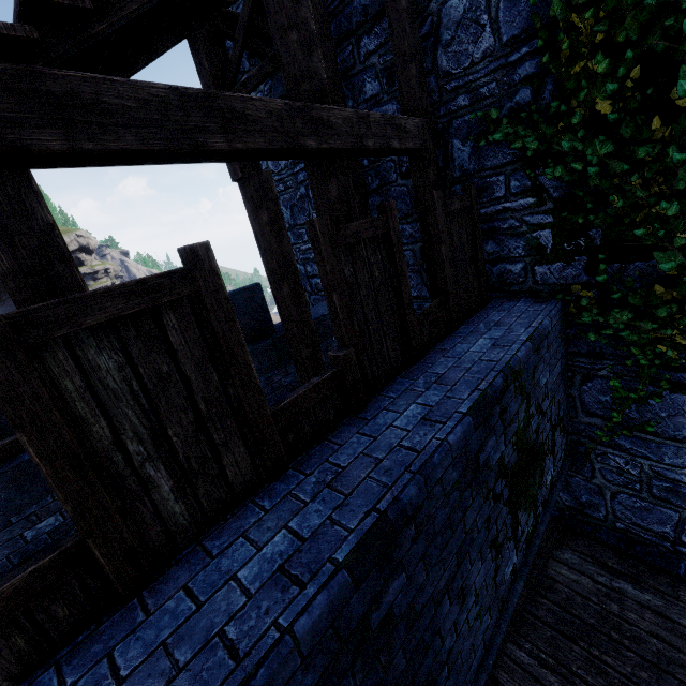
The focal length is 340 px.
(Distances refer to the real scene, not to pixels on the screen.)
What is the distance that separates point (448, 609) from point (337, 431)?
62.3 inches

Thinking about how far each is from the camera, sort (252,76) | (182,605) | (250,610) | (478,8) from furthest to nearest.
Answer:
1. (478,8)
2. (252,76)
3. (182,605)
4. (250,610)

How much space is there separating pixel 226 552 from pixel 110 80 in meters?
2.73

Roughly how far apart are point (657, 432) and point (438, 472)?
3.99m

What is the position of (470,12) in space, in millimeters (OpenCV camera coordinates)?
(1541, -4011, 4160)

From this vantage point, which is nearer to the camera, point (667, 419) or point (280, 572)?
point (280, 572)

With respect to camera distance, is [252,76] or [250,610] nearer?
[250,610]

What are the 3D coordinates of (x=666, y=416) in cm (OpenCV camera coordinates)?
(406, 92, 431)

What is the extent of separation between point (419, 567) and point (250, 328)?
4676mm

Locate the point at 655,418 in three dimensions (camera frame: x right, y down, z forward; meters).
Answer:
(4.01, 0.97, 4.41)

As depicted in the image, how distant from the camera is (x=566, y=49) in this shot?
353 centimetres

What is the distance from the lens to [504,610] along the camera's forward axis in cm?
358

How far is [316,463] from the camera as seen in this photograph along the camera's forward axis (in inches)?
102

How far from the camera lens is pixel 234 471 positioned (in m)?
2.33

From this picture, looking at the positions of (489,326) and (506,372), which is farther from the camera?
(489,326)

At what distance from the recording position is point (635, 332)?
4.16 metres

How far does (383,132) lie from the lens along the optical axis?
3885 mm

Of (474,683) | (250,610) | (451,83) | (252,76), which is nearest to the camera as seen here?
(250,610)

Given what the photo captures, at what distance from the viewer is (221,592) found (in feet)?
5.89

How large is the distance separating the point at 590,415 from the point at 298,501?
474 cm

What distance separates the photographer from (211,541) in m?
2.13

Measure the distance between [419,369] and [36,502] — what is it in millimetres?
4602

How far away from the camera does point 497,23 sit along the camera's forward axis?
4.01 meters
